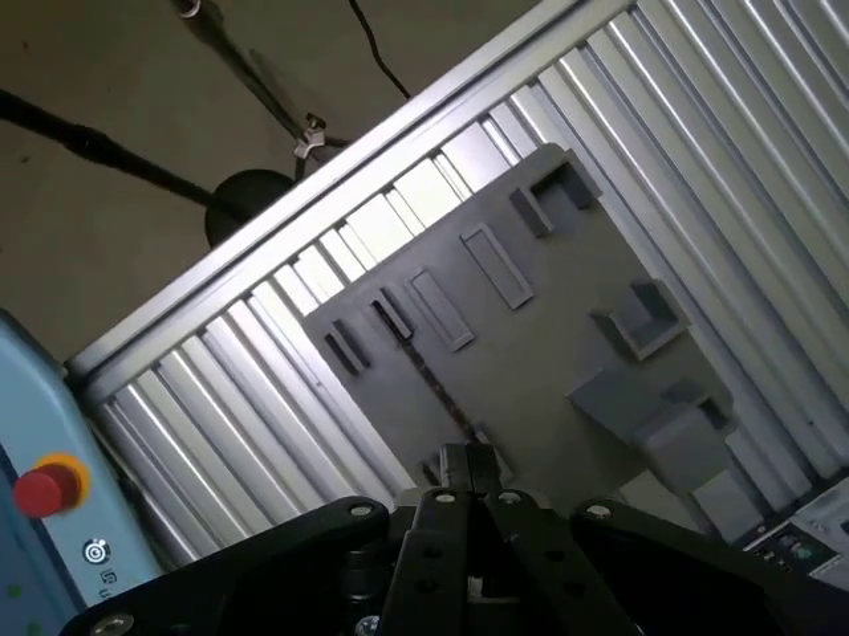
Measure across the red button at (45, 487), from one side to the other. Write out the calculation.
Real size ≈ 2.8 cm
Opposite edges: (39, 468), (54, 513)
Apparent size = √((54 - 39)² + (513 - 468)²) = 47 px
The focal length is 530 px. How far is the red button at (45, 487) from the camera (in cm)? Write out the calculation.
Distance from the camera = focal length × real size / apparent size = 530 × 2.8 / 47 = 31.6 cm
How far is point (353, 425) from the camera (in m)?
0.357
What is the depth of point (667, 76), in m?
0.341
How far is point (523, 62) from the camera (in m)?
0.343
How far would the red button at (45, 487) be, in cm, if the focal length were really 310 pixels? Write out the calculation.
Distance from the camera = focal length × real size / apparent size = 310 × 2.8 / 47 = 18.5 cm
